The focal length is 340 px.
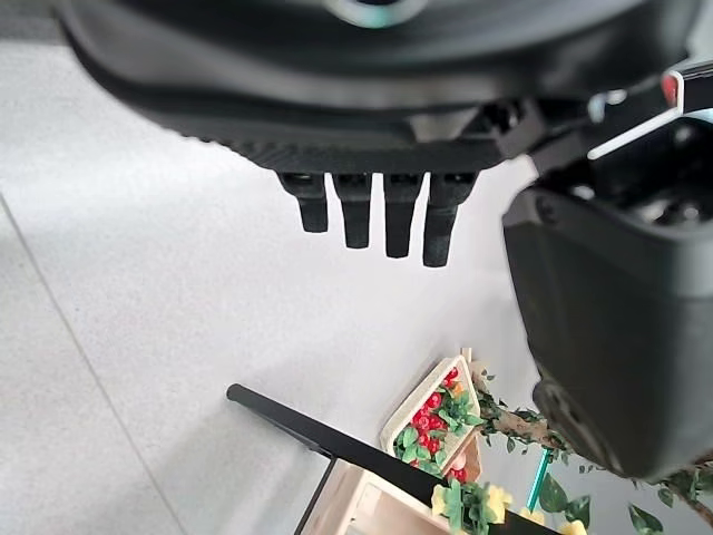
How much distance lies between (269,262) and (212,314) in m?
0.154

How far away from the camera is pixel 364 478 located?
357mm

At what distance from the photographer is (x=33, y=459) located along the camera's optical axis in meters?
0.449

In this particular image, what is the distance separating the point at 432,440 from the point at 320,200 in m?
1.052

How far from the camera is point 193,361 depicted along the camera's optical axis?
60.3 cm

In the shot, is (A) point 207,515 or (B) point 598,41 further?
(A) point 207,515

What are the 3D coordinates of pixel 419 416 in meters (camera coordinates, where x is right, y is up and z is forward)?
(0.139, -0.416, 1.028)

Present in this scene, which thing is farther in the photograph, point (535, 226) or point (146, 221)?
point (146, 221)

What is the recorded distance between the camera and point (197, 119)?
0.192 feet

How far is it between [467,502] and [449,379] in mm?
799

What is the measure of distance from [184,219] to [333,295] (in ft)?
1.255

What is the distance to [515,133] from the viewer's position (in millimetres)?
62

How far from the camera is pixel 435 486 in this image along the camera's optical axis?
36.7 cm

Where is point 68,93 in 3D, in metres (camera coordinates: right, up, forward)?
(-0.417, 0.254, 0.456)

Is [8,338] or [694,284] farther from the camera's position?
[8,338]

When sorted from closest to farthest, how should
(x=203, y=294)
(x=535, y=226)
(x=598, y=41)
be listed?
(x=598, y=41), (x=535, y=226), (x=203, y=294)

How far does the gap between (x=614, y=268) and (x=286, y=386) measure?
0.773 metres

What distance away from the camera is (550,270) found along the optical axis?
0.243 feet

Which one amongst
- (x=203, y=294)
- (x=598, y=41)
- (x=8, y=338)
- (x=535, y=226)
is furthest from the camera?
(x=203, y=294)

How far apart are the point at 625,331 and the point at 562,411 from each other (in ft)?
0.121

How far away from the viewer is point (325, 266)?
0.830 meters

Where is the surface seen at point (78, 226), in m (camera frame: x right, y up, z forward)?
(-0.417, 0.074, 0.475)

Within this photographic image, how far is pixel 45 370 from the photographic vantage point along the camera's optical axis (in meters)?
0.457
